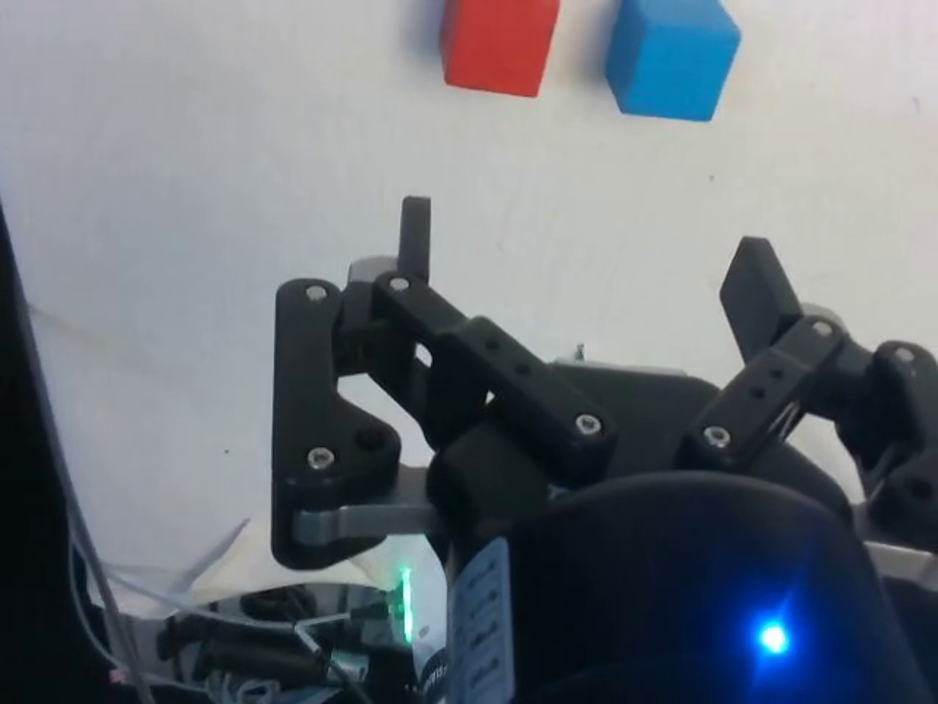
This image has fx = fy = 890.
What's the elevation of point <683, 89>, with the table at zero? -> 51 mm
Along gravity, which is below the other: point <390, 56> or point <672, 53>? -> point <390, 56>
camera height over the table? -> 473 mm
